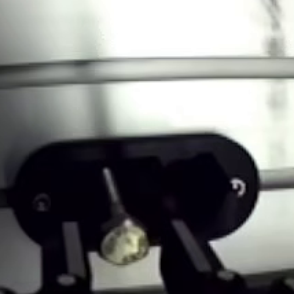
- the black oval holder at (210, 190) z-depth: 8 inches.
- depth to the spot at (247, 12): 9 inches.
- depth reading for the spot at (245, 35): 9 inches.
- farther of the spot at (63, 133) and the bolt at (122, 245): The spot at (63, 133).
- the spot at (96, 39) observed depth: 8 inches.
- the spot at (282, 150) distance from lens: 9 inches.
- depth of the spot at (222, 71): 9 inches.
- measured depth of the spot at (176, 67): 9 inches.
